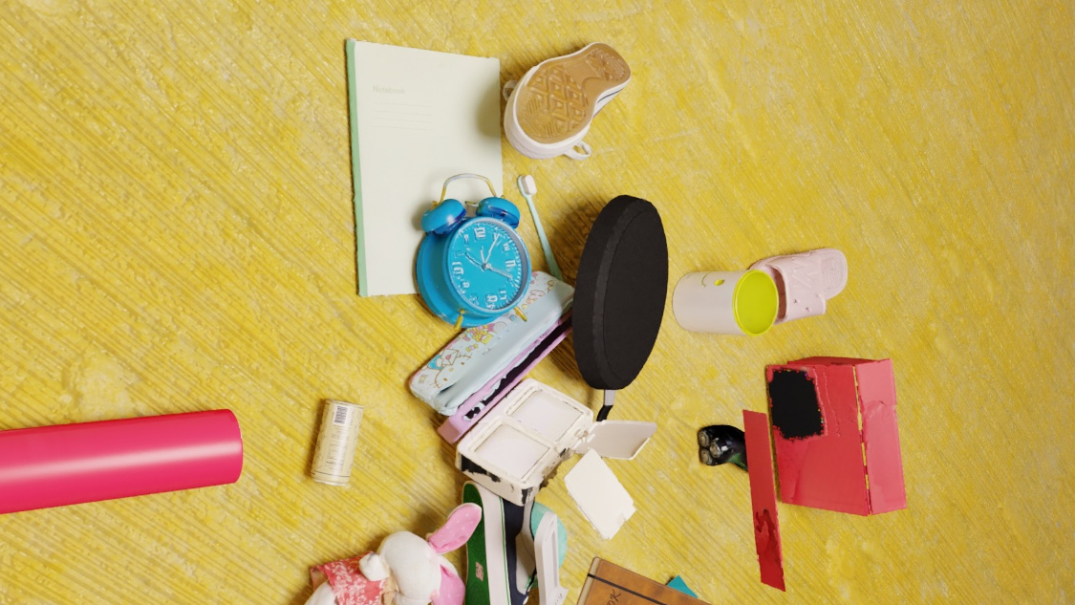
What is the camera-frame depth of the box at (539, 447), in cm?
91.0
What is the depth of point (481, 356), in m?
0.91
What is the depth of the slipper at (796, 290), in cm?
124.3
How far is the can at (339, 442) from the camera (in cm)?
85.8
